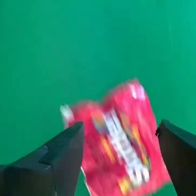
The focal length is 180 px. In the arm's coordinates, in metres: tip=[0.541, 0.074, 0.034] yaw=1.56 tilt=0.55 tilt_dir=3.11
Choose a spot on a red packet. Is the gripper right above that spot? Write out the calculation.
Red packet: pixel (116, 138)
Going straight down, the gripper lands at: (119, 128)
Error right in the image ≈ -0.002 m
Error up in the image ≈ -0.007 m
Image right, in the arm's axes = (cos(yaw), sin(yaw)) = (cos(1.56), sin(1.56)) = (0.011, 1.000)
Image up, in the arm's axes = (-sin(yaw), cos(yaw)) = (-1.000, 0.011)
Move = error right · image right + error up · image up = -0.002 · (0.011, 1.000) + (-0.007) · (-1.000, 0.011) = (0.007, -0.002) m
New position = tip + move = (0.541, 0.074) + (0.007, -0.002) = (0.548, 0.072) m
Distance to move = √(0.007² + (-0.002)²) = 0.007 m
Lined up (within 0.02 m)? 0.007 < 0.02, so yes
